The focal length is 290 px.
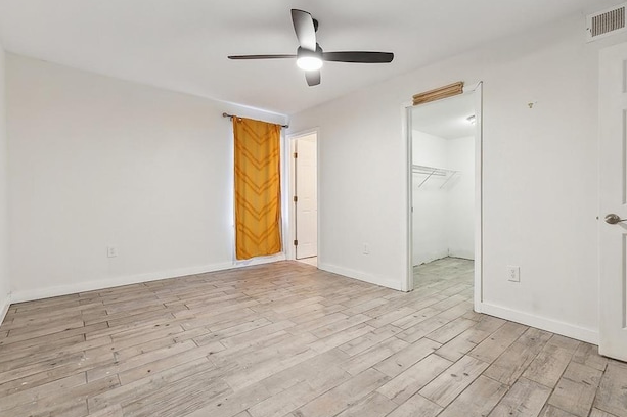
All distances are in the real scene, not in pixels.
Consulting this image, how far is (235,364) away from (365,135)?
3.00 m

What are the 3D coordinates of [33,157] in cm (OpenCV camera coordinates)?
(-300, -54, 315)

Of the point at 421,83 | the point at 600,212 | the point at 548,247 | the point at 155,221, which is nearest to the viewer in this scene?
the point at 600,212

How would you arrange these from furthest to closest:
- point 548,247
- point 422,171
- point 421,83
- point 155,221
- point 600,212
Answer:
point 422,171 → point 155,221 → point 421,83 → point 548,247 → point 600,212

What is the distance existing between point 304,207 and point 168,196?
228 cm

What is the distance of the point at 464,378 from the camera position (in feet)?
5.72

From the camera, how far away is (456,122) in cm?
453

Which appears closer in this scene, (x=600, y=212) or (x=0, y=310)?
(x=600, y=212)

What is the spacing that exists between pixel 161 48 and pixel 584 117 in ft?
12.1

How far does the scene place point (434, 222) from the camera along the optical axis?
533 centimetres

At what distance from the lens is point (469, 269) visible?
14.8ft

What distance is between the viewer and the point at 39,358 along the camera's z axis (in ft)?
6.66

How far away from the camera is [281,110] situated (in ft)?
15.9

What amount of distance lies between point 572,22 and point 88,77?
4.80 m

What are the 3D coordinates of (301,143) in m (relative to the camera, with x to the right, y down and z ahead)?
(-0.22, -1.19, 5.29)

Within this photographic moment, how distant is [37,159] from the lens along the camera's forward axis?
10.4 ft

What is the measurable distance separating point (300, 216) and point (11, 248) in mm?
3672

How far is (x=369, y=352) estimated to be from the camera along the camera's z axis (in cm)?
206

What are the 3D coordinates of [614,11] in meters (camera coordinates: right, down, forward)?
(2.12, -1.39, 2.00)

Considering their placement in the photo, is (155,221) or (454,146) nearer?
(155,221)

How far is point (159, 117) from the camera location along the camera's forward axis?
3.93 metres

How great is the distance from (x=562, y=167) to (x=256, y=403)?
2.75 metres
